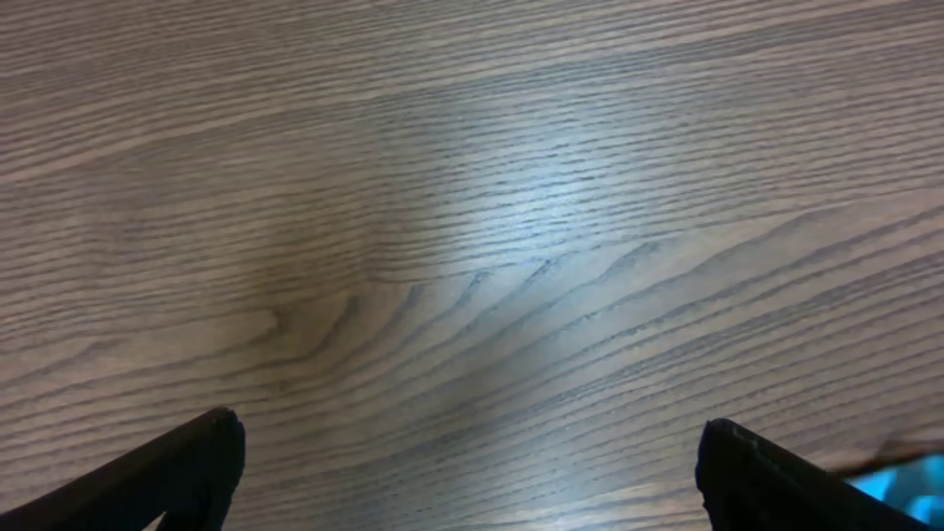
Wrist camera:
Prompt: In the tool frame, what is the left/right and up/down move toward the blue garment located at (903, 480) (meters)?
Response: Go 0.217 m right and 0.130 m down.

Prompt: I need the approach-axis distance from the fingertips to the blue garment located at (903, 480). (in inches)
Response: Around 3.8 in forward.

